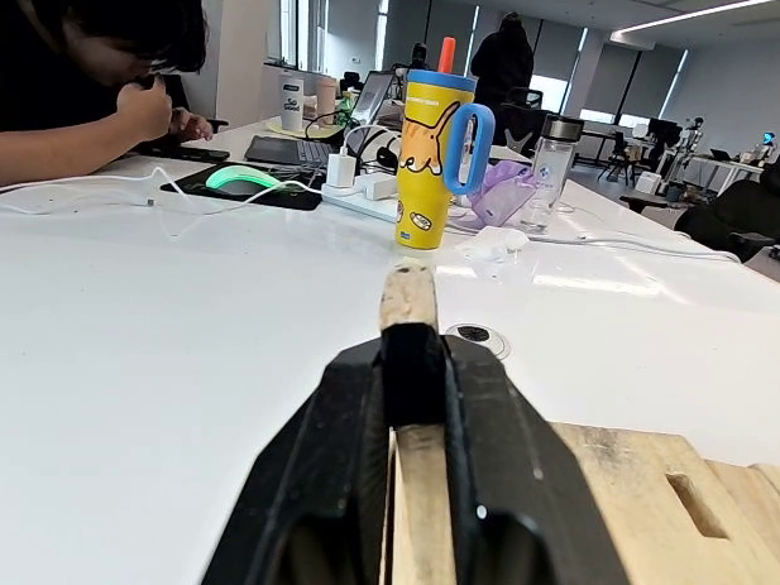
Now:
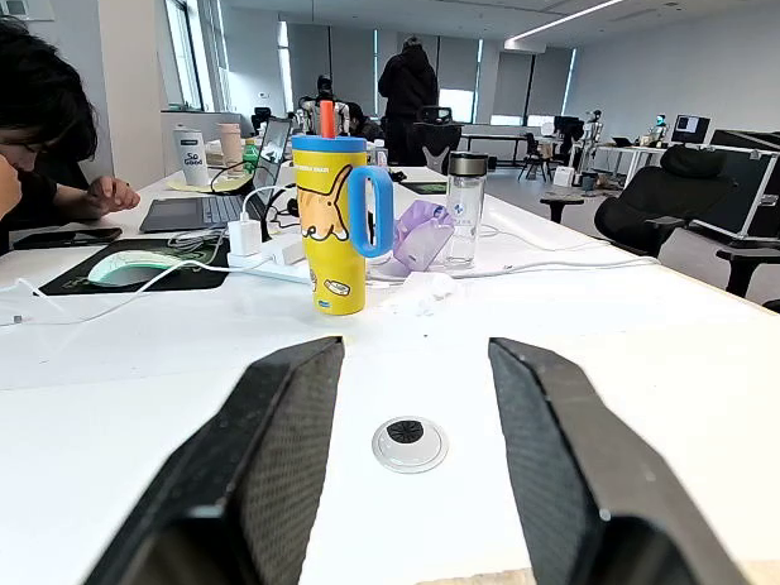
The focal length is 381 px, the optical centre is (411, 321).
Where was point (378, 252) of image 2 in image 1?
[466, 191]
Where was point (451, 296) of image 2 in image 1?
[522, 252]
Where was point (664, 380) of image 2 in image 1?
[724, 349]
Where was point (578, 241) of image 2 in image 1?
[657, 230]
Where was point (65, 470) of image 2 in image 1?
[199, 304]
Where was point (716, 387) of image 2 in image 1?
[775, 364]
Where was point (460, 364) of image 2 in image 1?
[526, 301]
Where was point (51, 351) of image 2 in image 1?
[180, 228]
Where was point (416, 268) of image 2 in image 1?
[491, 223]
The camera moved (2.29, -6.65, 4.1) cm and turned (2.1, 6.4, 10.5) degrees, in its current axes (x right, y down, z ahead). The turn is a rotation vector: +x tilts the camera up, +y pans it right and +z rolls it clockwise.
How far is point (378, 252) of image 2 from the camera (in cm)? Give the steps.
In image 1: (466, 191)
Lens distortion: small
With the camera's turn undone = (466, 191) rotated by (-2.1, -6.4, -10.5) degrees = (400, 203)
Shift in y = 203 - 252 = -49 px
Pixels from centre = 203 - 321 = -118 px
Depth = (focal length * move down - pixels from centre * move ahead) / shift = (381 * (-6.65) - (-118) * 4.1) / (-49) = (-2533.65 - (-483.8)) / (-49) = -2049.85 / (-49) = 41.8 cm
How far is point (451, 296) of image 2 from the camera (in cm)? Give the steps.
In image 1: (522, 252)
Lens distortion: small
With the camera's turn undone = (522, 252) rotated by (-2.1, -6.4, -10.5) degrees = (464, 253)
Shift in y = 253 - 296 = -43 px
Pixels from centre = 253 - 321 = -68 px
Depth = (focal length * move down - pixels from centre * move ahead) / shift = (381 * (-6.65) - (-68) * 4.1) / (-43) = (-2533.65 - (-278.8)) / (-43) = -2254.85 / (-43) = 52.4 cm
